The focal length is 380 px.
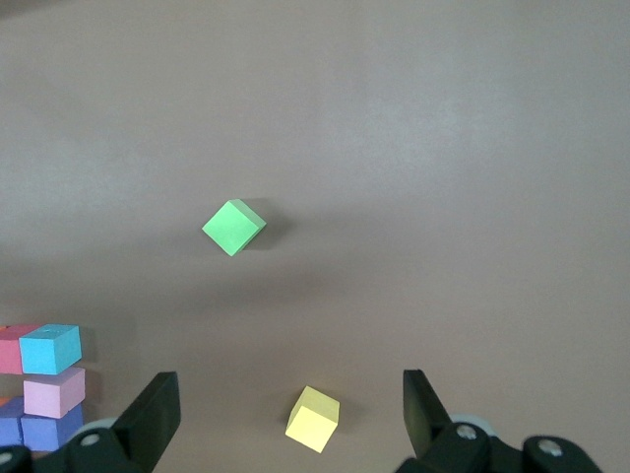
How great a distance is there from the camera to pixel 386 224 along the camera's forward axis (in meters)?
0.588

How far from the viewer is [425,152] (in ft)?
1.855

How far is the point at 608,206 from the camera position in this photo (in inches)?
21.81

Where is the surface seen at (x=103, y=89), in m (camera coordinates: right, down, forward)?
(-0.335, -0.233, 0.592)

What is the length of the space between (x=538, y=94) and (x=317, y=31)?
330 millimetres

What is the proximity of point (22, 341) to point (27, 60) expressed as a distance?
444 millimetres

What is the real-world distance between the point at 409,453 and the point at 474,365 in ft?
0.636

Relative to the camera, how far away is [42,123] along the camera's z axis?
0.610m

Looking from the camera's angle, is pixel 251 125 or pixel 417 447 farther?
pixel 251 125

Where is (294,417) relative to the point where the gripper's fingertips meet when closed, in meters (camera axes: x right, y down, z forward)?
(-0.025, 0.221, 0.430)

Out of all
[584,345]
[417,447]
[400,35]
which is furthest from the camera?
[584,345]

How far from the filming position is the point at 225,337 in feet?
2.103

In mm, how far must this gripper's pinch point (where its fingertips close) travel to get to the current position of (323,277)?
446

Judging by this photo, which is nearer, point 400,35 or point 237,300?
point 400,35

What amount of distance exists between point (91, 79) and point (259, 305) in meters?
0.445

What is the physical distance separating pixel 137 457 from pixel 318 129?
1.689 ft

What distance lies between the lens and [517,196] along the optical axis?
564 mm

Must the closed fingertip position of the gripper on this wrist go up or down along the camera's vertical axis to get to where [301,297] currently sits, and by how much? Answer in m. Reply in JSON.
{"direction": "down", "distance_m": 0.036}

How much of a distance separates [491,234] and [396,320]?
199mm

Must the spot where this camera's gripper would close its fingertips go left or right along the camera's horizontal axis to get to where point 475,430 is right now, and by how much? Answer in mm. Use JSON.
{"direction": "right", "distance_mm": 54}

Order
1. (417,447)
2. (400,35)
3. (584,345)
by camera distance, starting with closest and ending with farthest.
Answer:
(417,447) → (400,35) → (584,345)

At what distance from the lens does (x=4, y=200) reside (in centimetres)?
63.7

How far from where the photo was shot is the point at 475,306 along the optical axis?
0.596 m

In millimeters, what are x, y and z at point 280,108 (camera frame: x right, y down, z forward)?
(-56, -194, 573)

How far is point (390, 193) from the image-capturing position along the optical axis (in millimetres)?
580

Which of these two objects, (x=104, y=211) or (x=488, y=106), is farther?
(x=104, y=211)

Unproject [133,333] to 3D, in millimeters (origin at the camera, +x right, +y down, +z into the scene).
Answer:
(-318, 165, 655)
